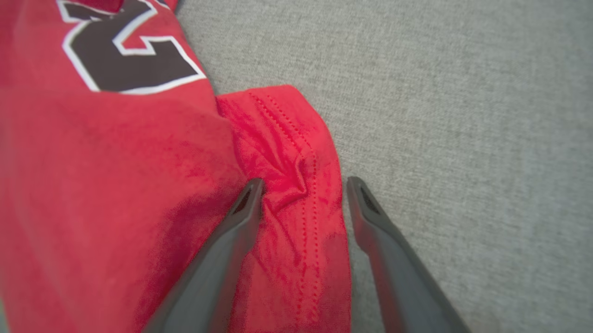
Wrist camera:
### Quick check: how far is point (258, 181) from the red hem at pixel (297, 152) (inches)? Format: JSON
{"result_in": 0.8}

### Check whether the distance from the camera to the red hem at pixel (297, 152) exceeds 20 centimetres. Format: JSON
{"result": false}

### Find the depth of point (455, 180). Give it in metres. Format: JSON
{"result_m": 0.086}

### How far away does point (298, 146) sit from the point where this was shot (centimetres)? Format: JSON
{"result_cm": 9.6}

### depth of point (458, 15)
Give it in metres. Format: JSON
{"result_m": 0.108}

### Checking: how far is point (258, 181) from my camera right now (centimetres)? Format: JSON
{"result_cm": 9.5}

